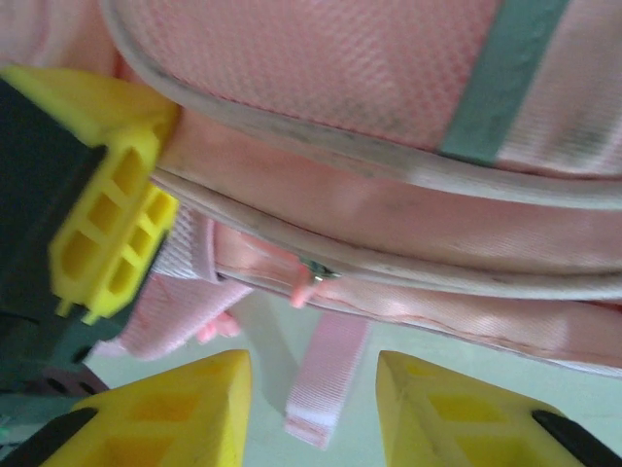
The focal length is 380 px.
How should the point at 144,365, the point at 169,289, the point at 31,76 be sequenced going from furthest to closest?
the point at 144,365 → the point at 169,289 → the point at 31,76

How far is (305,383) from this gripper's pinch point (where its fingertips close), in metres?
0.124

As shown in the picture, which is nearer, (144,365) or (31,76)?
(31,76)

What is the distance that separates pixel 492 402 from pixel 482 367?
0.114 metres

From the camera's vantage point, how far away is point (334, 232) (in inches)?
3.77

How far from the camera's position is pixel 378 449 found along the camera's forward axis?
198 millimetres

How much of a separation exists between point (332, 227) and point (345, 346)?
0.115 metres

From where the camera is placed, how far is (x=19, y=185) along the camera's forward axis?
77 mm

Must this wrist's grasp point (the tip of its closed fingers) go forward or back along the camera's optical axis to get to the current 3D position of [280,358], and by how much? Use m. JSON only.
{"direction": "forward", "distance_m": 0.117}

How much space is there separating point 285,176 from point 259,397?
17.0cm

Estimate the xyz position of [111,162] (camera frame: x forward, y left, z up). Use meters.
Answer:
(0.087, 0.046, 0.016)

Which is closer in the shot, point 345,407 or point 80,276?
point 80,276

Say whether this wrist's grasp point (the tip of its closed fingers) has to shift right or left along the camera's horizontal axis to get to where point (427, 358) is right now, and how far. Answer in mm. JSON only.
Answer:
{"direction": "right", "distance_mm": 54}

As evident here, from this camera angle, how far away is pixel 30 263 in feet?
0.247

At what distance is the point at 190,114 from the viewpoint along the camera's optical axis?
0.345 feet

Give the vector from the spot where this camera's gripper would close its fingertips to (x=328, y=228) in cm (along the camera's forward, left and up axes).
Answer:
(0.2, -0.3, 3.5)

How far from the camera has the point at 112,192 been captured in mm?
91

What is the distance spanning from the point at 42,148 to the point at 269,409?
0.189m

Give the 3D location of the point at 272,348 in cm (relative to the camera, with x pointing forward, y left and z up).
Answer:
(21.2, 2.0, -6.4)

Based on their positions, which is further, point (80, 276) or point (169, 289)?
point (169, 289)

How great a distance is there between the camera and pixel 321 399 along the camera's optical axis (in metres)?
0.206

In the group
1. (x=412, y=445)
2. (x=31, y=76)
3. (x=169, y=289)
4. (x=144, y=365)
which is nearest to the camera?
(x=412, y=445)

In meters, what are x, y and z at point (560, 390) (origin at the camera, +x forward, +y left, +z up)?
(0.158, -0.105, -0.066)

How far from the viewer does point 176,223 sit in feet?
0.428

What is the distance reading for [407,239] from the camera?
94mm

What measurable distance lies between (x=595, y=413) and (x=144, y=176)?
19.1 centimetres

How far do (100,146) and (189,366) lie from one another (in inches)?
2.04
